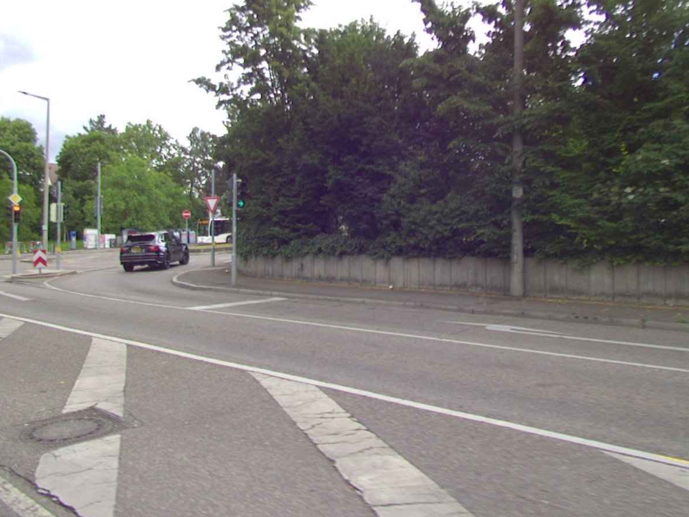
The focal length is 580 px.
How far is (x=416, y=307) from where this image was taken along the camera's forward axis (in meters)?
12.3

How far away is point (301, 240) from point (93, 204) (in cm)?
5180

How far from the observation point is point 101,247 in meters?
60.8

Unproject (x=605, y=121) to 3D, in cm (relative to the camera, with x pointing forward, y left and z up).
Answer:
(1375, -622, 318)

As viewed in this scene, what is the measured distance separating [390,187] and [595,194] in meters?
5.75

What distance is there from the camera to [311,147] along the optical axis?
17046mm

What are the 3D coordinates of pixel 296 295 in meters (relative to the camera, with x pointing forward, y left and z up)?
(14.79, 1.22, -0.91)

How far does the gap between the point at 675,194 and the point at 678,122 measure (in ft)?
4.24

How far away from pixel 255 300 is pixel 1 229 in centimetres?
5462

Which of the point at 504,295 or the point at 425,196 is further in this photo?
the point at 425,196

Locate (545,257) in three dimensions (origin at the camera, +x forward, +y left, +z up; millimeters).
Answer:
(13256, -4591, 39)

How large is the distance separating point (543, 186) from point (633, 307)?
3.16 metres

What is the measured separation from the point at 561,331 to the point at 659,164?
4092 millimetres

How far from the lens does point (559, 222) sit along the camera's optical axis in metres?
14.9

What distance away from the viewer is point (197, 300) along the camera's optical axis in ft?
47.4

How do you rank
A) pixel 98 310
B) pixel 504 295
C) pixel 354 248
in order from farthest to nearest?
pixel 354 248
pixel 504 295
pixel 98 310

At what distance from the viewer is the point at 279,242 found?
19176 millimetres

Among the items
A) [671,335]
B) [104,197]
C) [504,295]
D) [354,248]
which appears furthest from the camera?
[104,197]

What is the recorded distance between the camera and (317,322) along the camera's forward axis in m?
10.1

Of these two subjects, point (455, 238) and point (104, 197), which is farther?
point (104, 197)

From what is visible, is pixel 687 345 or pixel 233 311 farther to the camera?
pixel 233 311

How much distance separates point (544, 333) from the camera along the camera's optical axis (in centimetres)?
878

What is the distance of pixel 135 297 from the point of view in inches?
613
